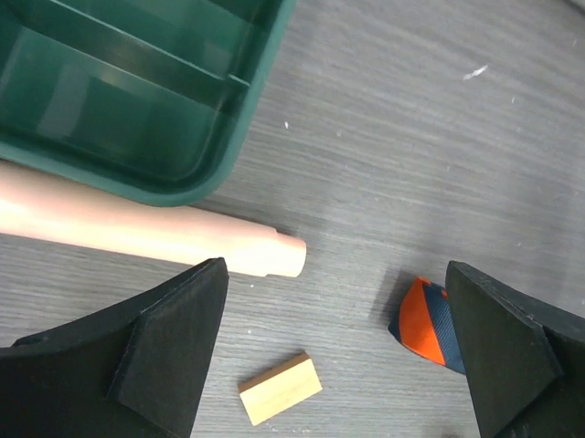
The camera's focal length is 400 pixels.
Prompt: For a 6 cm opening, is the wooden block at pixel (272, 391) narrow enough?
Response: yes

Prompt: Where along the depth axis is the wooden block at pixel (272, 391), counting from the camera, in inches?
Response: approximately 10.0 in

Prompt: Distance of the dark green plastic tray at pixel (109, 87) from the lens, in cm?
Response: approximately 22.2 cm

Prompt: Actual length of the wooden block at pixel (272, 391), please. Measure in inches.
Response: approximately 1.9 in

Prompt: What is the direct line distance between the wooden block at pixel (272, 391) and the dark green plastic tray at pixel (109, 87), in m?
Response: approximately 0.209 m

